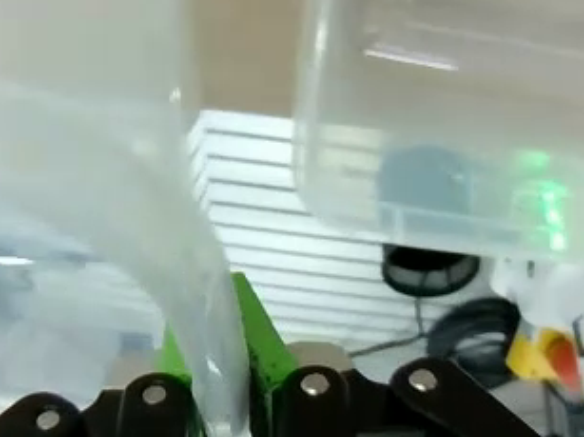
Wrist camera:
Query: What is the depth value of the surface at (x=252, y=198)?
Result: 63.9cm.
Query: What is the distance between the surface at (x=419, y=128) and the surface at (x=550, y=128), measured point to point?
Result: I'd say 7.8cm.
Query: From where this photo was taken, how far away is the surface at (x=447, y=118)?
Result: I'd say 37.6cm.
